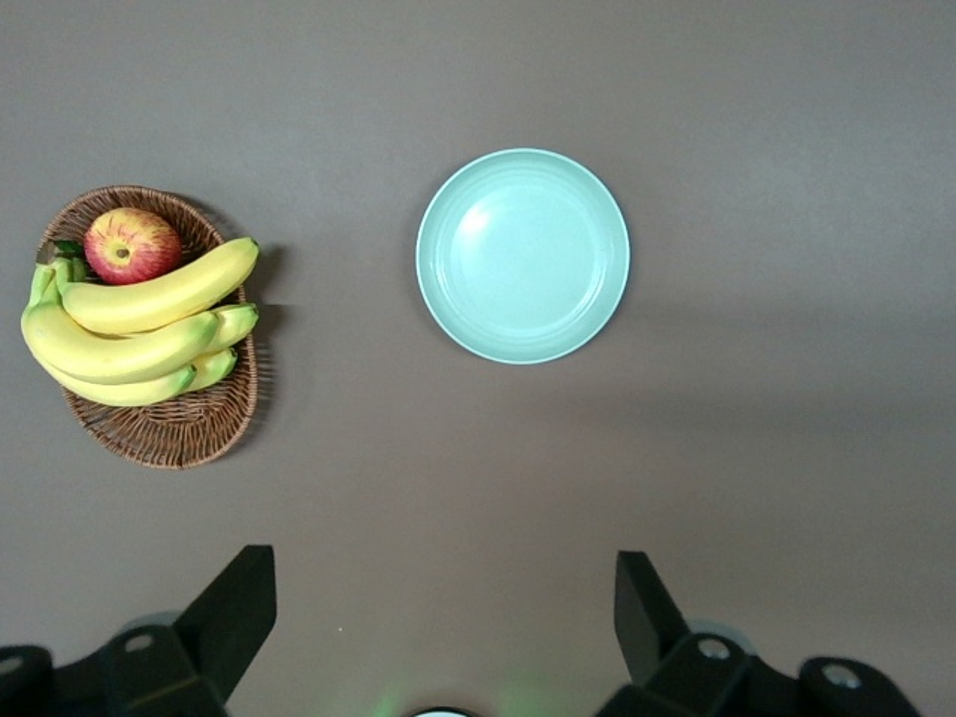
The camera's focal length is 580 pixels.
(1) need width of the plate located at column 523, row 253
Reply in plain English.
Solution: About 19.8 cm.
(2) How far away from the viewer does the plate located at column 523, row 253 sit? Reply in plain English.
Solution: Its depth is about 55.7 cm.
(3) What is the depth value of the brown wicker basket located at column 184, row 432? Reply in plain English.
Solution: Roughly 60.2 cm from the viewpoint.
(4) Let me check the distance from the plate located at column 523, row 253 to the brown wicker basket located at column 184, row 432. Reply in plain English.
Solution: Best guess: 39.6 cm.
